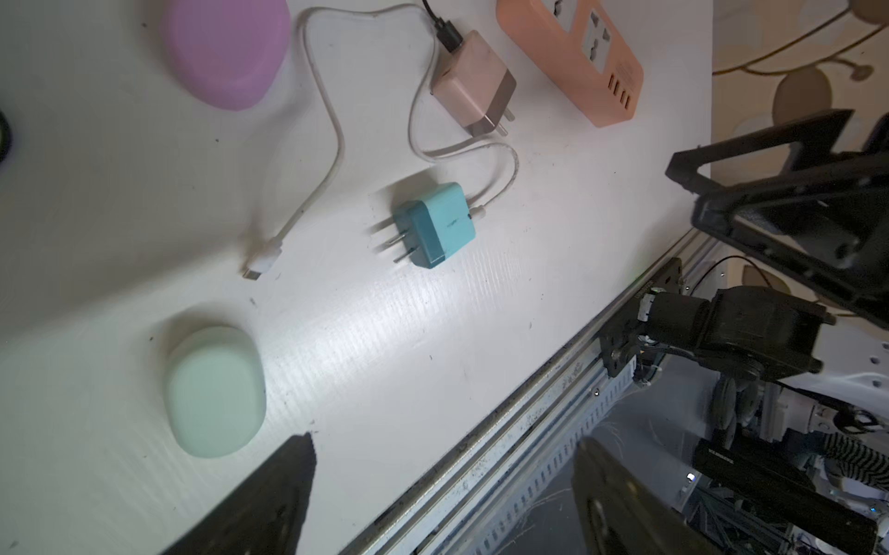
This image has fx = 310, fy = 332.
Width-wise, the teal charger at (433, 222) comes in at five centimetres.
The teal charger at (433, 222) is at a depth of twenty centimetres.
